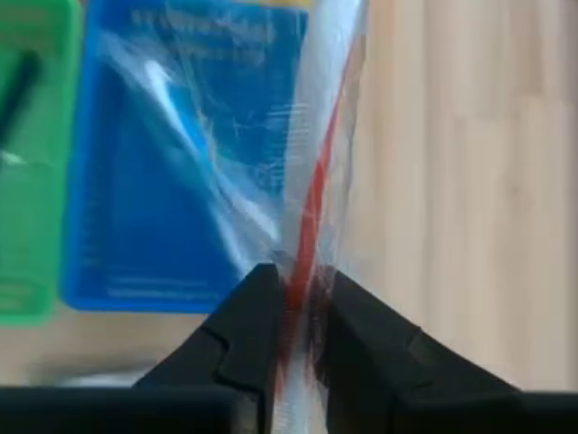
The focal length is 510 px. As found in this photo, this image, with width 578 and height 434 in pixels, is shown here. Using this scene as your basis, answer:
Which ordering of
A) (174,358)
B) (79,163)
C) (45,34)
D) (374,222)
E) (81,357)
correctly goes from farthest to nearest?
(374,222), (81,357), (45,34), (79,163), (174,358)

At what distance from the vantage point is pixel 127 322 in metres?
0.280

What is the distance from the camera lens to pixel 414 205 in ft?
1.103

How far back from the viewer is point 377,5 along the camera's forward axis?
335 millimetres

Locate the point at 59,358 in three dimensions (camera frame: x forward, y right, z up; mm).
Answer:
(268, -123, -76)

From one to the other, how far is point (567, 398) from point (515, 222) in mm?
347

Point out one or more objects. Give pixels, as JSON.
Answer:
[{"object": "clear-wrapped toothbrush", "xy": [317, 146]}]

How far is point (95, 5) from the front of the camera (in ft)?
0.750

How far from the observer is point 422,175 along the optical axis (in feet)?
1.113

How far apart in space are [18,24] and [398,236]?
24.7 centimetres

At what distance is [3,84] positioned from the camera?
0.263 metres

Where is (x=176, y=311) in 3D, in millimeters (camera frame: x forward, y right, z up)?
(233, -51, -43)

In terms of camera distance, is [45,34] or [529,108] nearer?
[45,34]

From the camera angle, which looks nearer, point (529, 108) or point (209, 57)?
point (209, 57)

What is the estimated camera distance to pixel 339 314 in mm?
83

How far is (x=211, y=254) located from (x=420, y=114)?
0.165m

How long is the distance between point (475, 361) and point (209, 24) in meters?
0.265

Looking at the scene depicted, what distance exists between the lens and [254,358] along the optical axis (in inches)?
2.62
